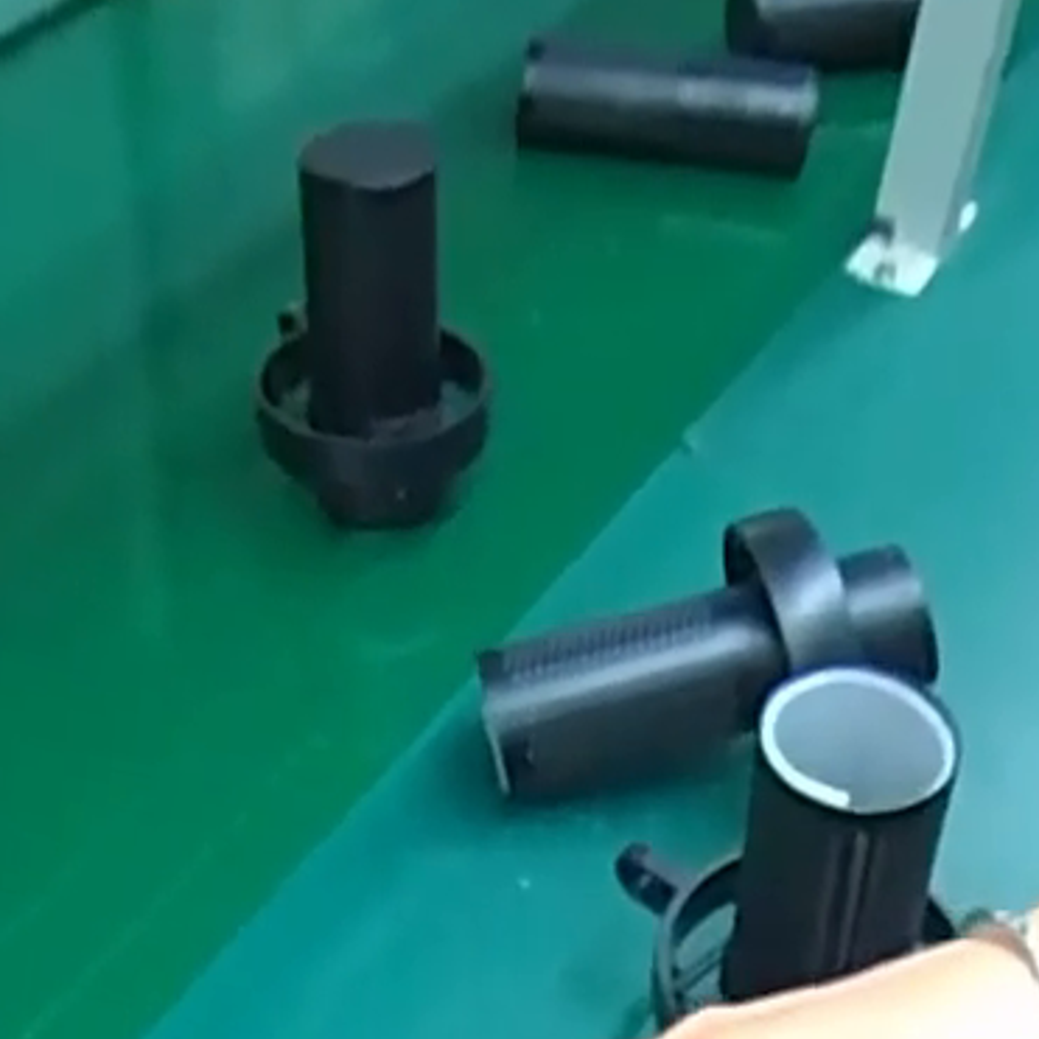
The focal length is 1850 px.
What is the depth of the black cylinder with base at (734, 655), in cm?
67.1
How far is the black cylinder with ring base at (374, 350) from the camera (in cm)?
75.1
